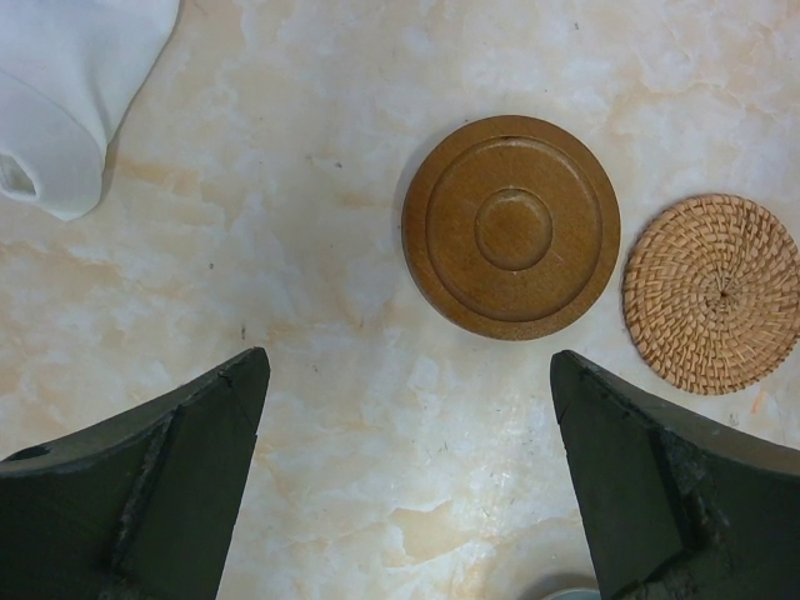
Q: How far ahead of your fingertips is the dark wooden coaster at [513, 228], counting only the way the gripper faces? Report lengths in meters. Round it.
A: 0.10 meters.
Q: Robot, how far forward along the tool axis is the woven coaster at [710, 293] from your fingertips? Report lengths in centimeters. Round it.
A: 9 centimeters.
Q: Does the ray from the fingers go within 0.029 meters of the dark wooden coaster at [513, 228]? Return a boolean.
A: False
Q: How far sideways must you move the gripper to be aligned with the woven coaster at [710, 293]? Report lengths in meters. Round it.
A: Right by 0.16 meters.
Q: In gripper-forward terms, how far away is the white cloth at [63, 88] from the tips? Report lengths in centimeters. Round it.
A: 11 centimeters.
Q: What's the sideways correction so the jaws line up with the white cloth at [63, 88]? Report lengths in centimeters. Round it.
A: Left by 14 centimeters.
